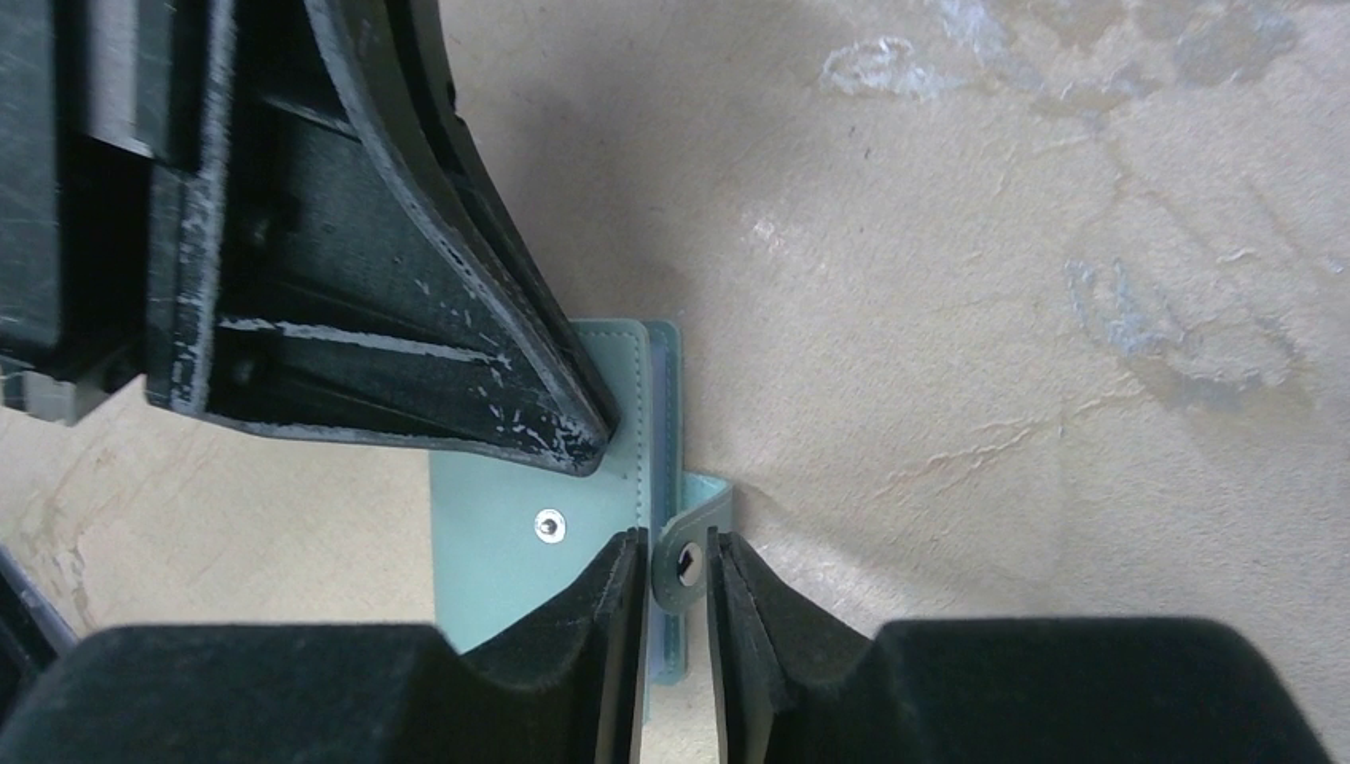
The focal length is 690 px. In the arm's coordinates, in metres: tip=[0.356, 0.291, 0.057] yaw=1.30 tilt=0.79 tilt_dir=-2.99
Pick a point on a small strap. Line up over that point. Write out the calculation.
Small strap: at (710, 497)
Where the gripper would land: (686, 552)
Error right in the picture: about -0.002 m
Error up in the picture: about 0.008 m
Picture right, in the arm's axes = (cos(yaw), sin(yaw)) = (cos(1.30), sin(1.30)) = (0.267, 0.964)
Picture up, in the arm's axes = (-sin(yaw), cos(yaw)) = (-0.964, 0.267)
Move = error right * picture right + error up * picture up = -0.002 * (0.267, 0.964) + 0.008 * (-0.964, 0.267) = (-0.008, 0.000) m
Goal = tip + move = (0.356, 0.291) + (-0.008, 0.000) = (0.348, 0.291) m
Length of the move = sqrt((-0.008)^2 + 0.000^2) = 0.008 m
Lined up before the move (within 0.02 m)? 0.008 < 0.02, so yes
